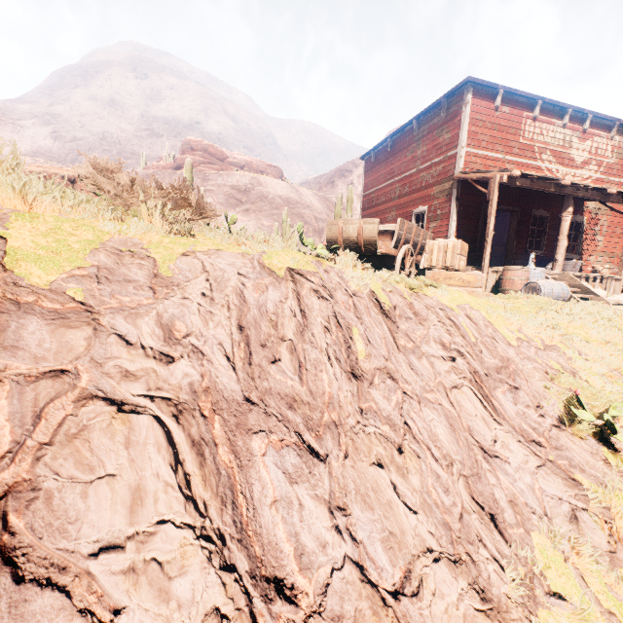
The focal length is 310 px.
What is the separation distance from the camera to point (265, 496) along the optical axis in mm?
1551

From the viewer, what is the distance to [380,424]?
2.42 meters

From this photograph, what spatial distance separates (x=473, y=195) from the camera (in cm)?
1126

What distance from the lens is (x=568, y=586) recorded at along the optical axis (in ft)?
6.84

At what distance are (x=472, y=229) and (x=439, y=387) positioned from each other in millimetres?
10252

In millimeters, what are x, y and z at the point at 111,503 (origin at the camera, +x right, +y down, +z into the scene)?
(-741, 712, 1154)

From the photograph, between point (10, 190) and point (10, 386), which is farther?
point (10, 190)

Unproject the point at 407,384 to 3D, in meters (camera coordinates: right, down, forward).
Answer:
(0.89, 0.67, 2.88)

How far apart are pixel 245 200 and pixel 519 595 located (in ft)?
134

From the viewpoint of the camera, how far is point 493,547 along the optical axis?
6.97ft

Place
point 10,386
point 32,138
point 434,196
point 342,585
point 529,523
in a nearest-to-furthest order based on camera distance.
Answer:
1. point 10,386
2. point 342,585
3. point 529,523
4. point 434,196
5. point 32,138

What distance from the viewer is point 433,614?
169 cm

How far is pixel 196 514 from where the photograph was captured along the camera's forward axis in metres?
1.32

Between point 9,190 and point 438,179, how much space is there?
12.7 meters

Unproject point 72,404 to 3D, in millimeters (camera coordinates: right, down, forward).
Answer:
(-984, 383, 1283)

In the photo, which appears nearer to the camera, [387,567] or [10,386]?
[10,386]

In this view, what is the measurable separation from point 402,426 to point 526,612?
1227 mm

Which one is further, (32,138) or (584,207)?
(32,138)

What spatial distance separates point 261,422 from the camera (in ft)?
5.87

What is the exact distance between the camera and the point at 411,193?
1366 centimetres

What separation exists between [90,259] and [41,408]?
1.15 metres

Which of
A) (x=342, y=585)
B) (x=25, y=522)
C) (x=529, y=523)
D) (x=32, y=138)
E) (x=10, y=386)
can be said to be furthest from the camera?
(x=32, y=138)

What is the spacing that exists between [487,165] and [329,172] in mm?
56699
